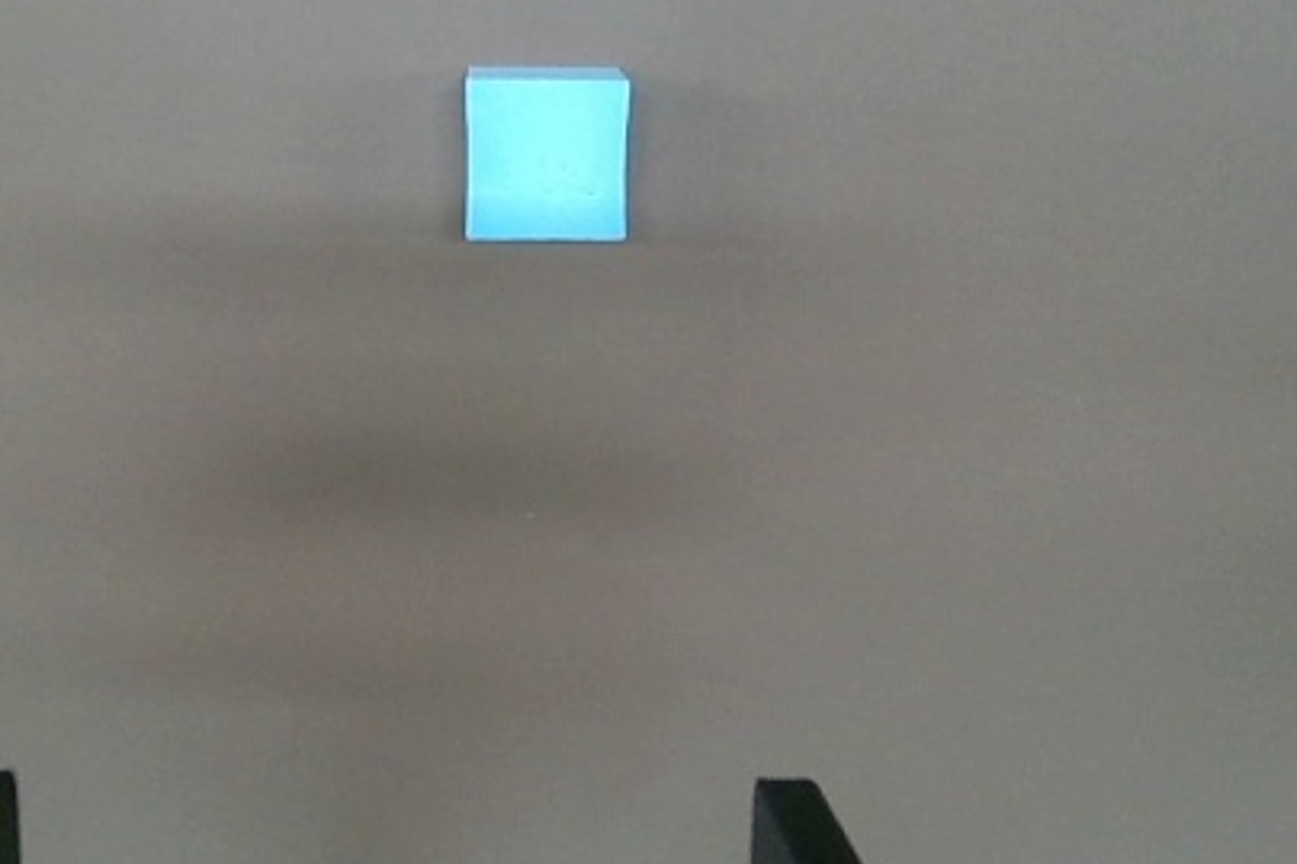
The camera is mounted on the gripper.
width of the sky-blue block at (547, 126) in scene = 6.0 centimeters
